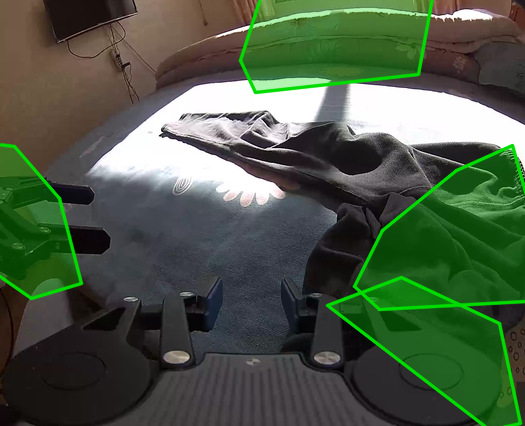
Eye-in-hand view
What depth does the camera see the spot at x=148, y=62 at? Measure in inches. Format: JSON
{"estimate_in": 66.5}
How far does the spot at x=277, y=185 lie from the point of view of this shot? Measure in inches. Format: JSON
{"estimate_in": 13.9}
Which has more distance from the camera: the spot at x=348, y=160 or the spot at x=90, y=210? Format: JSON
{"estimate": "spot at x=90, y=210"}
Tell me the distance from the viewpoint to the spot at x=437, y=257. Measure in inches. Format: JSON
{"estimate_in": 7.3}
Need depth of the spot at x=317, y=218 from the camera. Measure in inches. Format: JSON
{"estimate_in": 11.5}
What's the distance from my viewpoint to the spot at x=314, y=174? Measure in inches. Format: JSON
{"estimate_in": 13.2}
